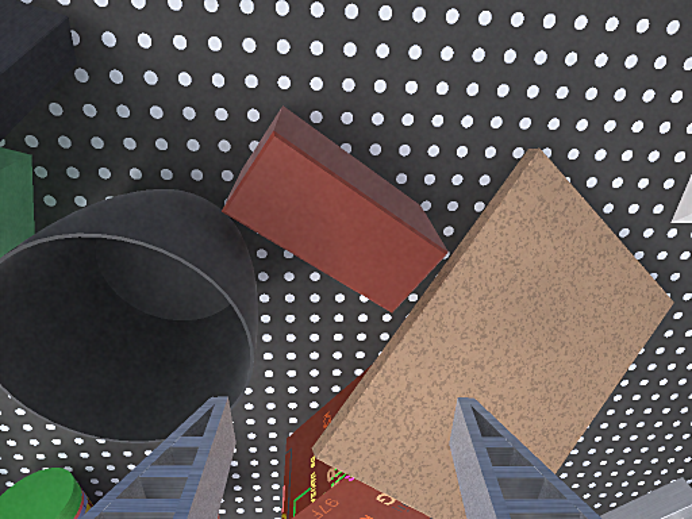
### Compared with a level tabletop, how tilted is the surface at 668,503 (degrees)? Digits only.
90

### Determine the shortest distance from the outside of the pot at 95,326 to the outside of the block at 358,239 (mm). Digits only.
14

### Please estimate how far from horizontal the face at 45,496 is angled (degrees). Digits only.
90

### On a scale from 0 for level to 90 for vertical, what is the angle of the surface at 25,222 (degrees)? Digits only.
90

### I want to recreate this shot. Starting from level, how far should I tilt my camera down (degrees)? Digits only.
61

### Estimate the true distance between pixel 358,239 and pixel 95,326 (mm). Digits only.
163

